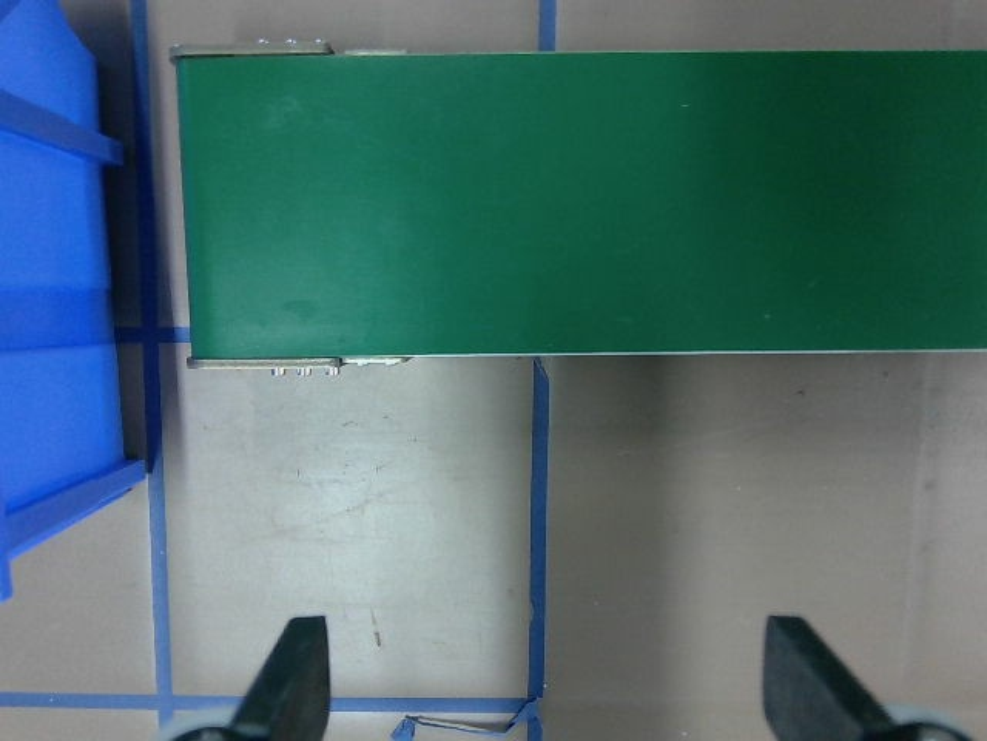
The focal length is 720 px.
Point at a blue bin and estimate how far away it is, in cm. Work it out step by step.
Pixel: (64, 466)
Edges: (71, 31), (71, 524)
Span in pixels = 524 - 31 = 493 px
Real span ~ 26.4 cm
Distance = focal length * real span / span in pixels = 720 * 26.4 / 493 = 38.6 cm
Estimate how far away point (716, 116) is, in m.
0.362
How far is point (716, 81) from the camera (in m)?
0.360
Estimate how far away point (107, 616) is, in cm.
45.8
